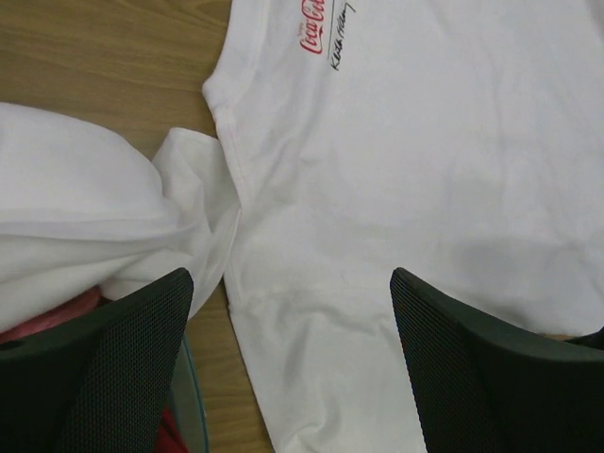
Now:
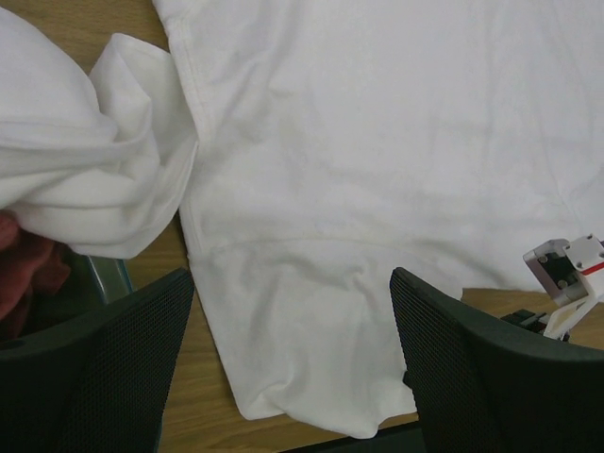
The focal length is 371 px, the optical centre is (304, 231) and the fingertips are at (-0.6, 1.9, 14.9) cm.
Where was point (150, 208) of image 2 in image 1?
[204, 274]
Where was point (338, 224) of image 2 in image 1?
[363, 273]
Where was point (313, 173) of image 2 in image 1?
[339, 228]
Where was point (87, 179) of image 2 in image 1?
[157, 258]
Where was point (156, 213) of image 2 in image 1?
[207, 277]
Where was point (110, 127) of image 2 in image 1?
[176, 215]
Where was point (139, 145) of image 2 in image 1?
[196, 226]
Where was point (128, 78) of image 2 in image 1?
[183, 165]
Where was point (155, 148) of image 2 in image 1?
[206, 222]
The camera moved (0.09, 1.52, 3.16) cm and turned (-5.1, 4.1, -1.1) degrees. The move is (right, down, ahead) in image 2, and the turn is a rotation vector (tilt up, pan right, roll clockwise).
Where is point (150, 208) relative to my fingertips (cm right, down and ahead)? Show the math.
In image 1: (204, 274)
Lens distortion: small
Without the rotation = (204, 274) rotated by (5.1, -4.1, 1.1) degrees = (175, 239)
Shift in y = 239 - 208 = 31 px
Pixels from centre = 239 - 231 = 8 px
Depth = (focal length * move down - pixels from centre * move ahead) / shift = (371 * 1.52 - 8 * 3.16) / 31 = (563.92 - 25.28) / 31 = 538.64 / 31 = 17.4 cm
Right of the camera = (x - centre x) * depth / focal length = (150 - 304) * 17.4 / 371 = -7.2 cm
Down from the camera = (y - centre y) * depth / focal length = (208 - 231) * 17.4 / 371 = -1.1 cm
Offset = (right, down, depth) - fingertips = (-7.2, -1.1, 17.4) - (-0.6, 1.9, 14.9) = (-6.6, -3.0, 2.5) cm
Between the fingers? no
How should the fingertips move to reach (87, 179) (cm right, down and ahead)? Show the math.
In image 1: (157, 258)
Lens distortion: small
Without the rotation = (157, 258) rotated by (5.1, -4.1, 1.1) degrees = (125, 222)
Shift in y = 222 - 179 = 43 px
Pixels from centre = 222 - 231 = -9 px
Depth = (focal length * move down - pixels from centre * move ahead) / shift = (371 * 1.52 - (-9) * 3.16) / 43 = (563.92 - (-28.44)) / 43 = 592.36 / 43 = 13.8 cm
Right of the camera = (x - centre x) * depth / focal length = (87 - 304) * 13.8 / 371 = -8.1 cm
Down from the camera = (y - centre y) * depth / focal length = (179 - 231) * 13.8 / 371 = -1.9 cm
Offset = (right, down, depth) - fingertips = (-8.1, -1.9, 13.8) - (-0.6, 1.9, 14.9) = (-7.5, -3.8, -1.1) cm
Between the fingers? no
